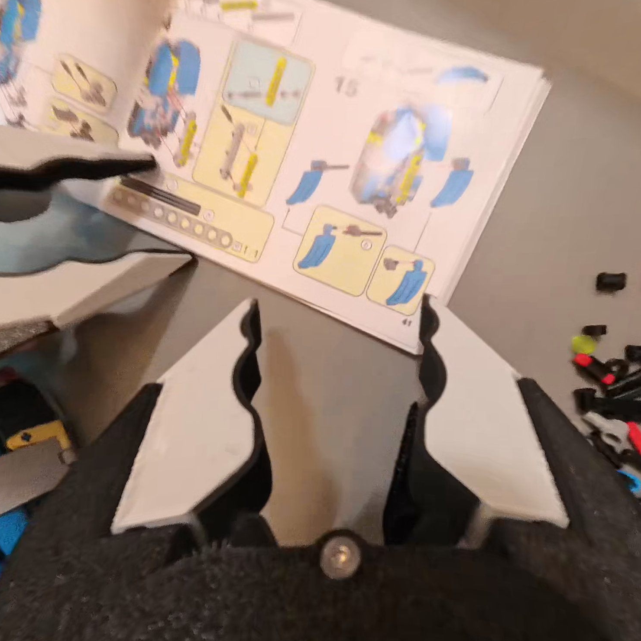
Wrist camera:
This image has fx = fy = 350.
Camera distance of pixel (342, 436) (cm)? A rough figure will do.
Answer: 17
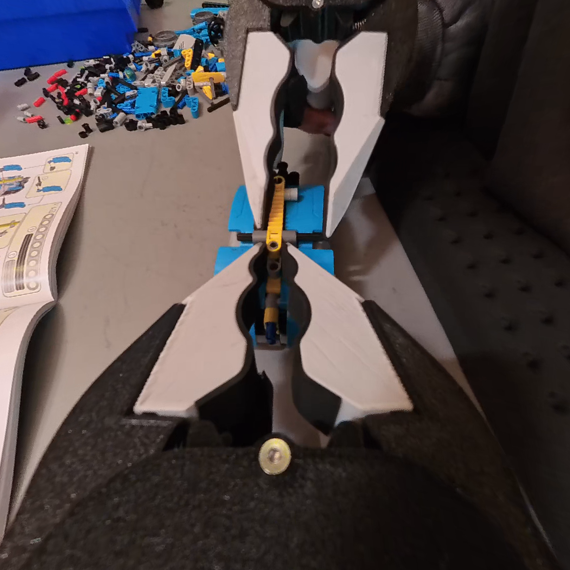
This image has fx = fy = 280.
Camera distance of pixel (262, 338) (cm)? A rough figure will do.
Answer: 15
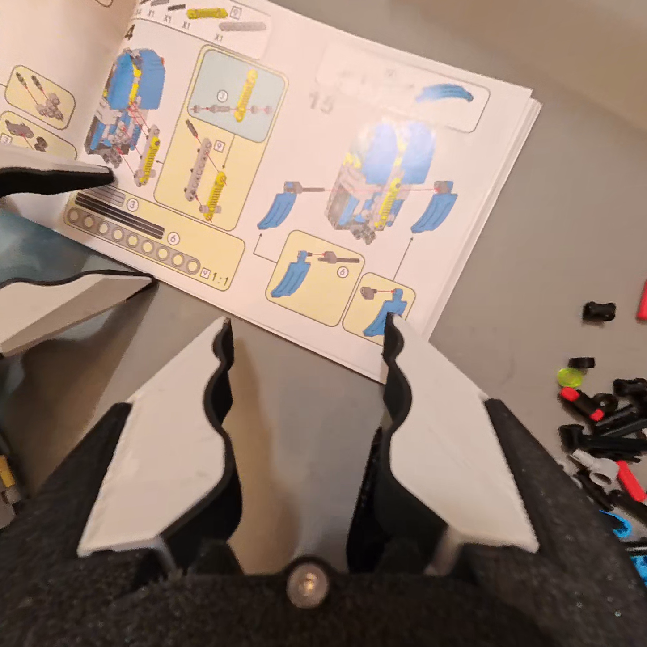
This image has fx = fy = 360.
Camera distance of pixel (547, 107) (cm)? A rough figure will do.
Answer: 16
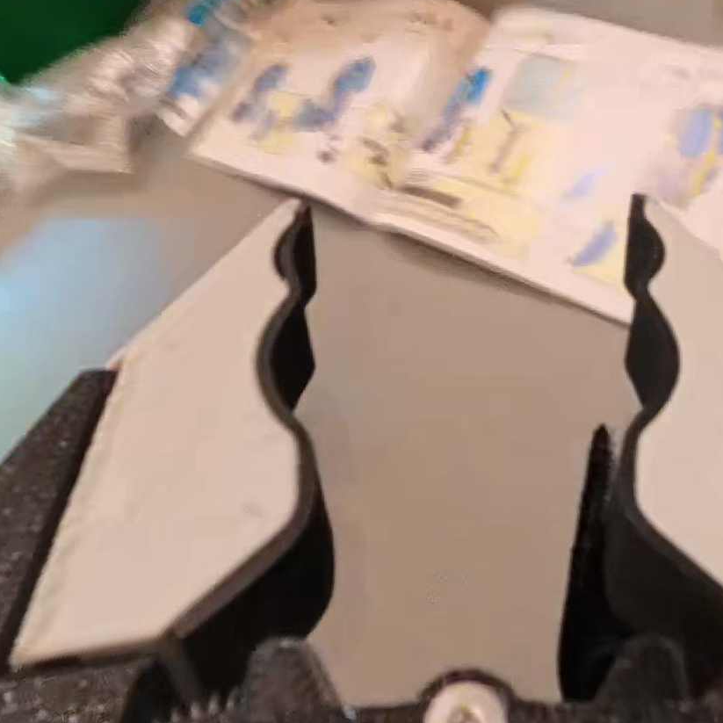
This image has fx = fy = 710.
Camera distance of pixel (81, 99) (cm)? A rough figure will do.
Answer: 49
